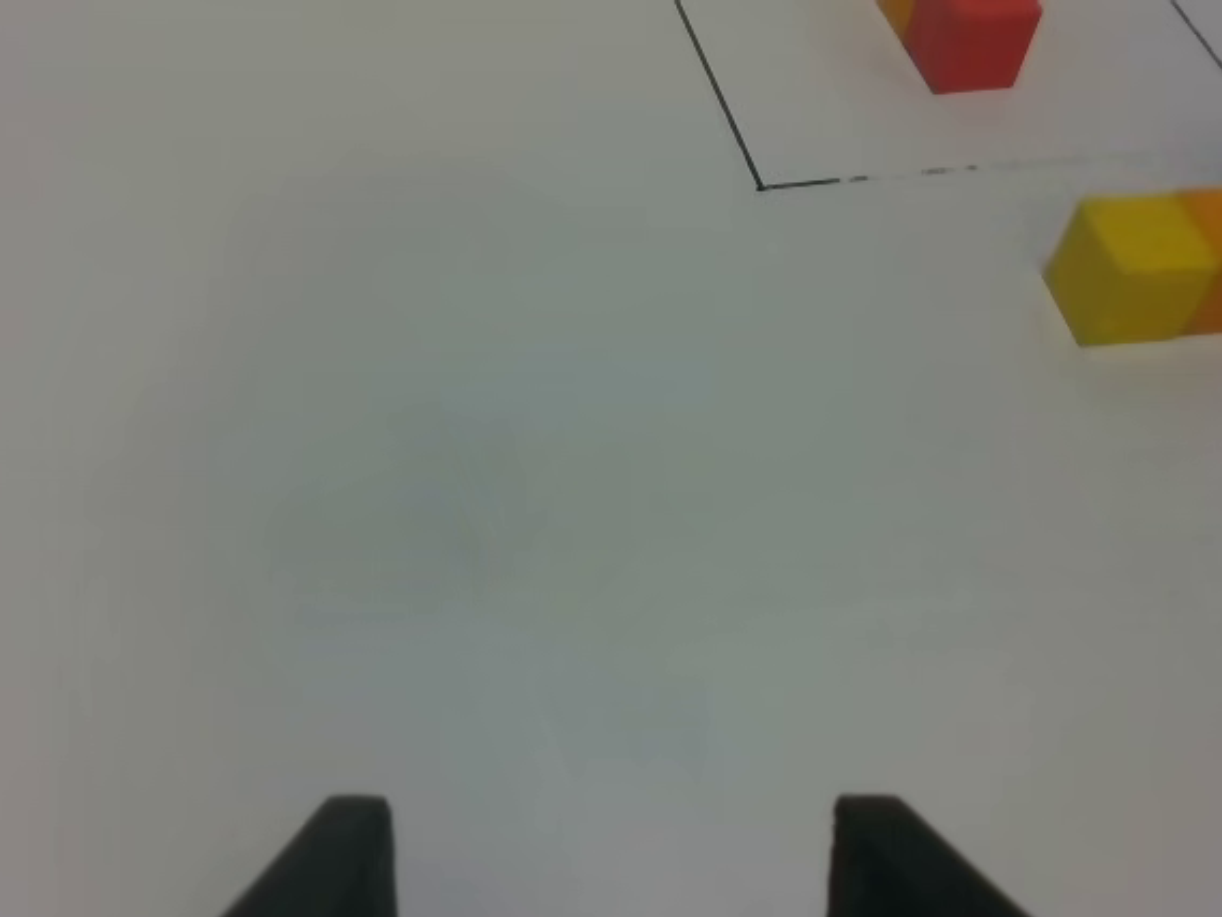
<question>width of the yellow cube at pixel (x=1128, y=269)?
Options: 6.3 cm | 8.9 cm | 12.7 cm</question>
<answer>6.3 cm</answer>
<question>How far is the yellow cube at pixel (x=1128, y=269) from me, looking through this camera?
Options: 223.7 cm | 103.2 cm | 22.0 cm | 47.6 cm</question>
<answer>47.6 cm</answer>
